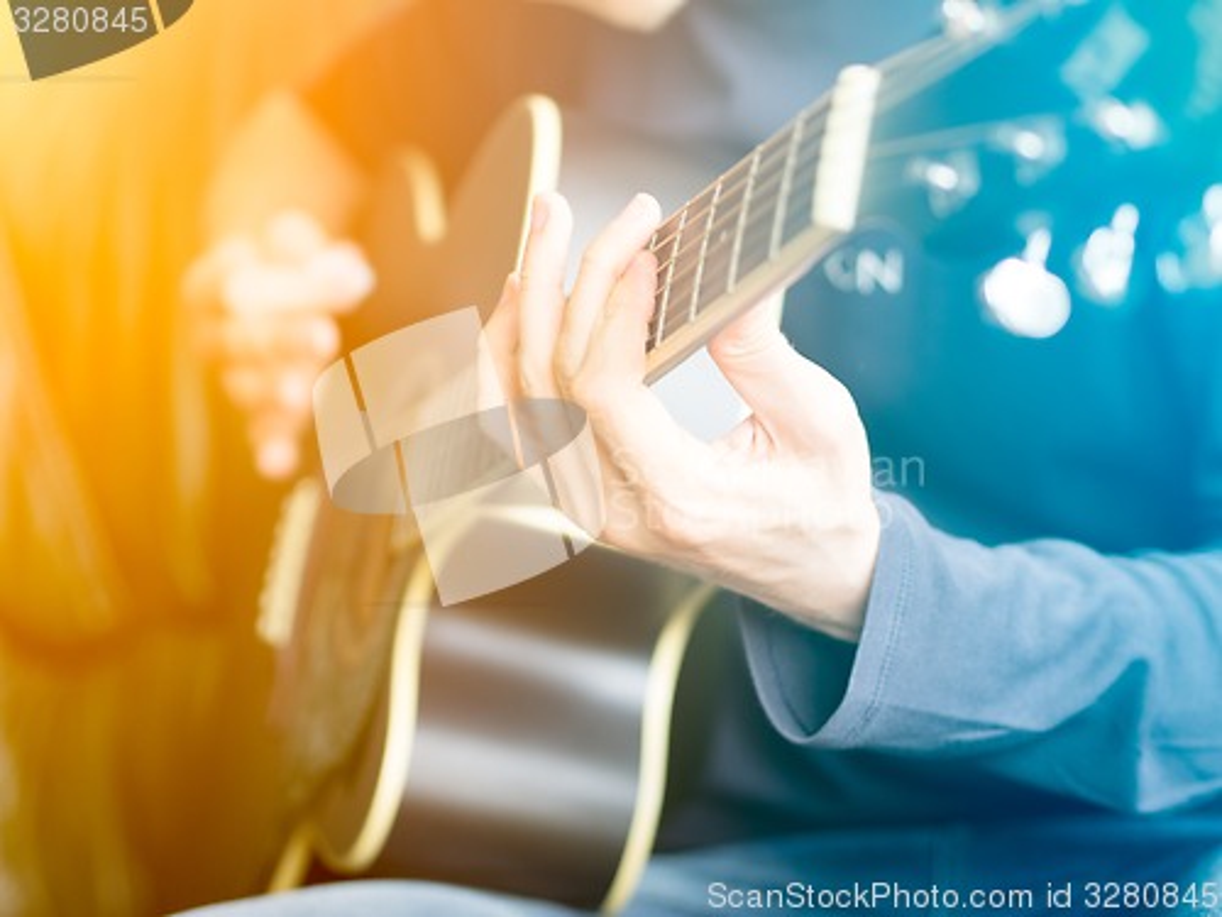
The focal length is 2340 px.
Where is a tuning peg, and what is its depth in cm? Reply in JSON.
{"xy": [1027, 292], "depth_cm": 90.0}
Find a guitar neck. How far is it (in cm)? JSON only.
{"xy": [761, 221], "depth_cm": 77.5}
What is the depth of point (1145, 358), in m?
0.889
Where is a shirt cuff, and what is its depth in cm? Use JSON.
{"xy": [832, 666], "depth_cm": 86.5}
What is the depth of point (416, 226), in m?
1.011
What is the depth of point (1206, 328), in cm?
88.3
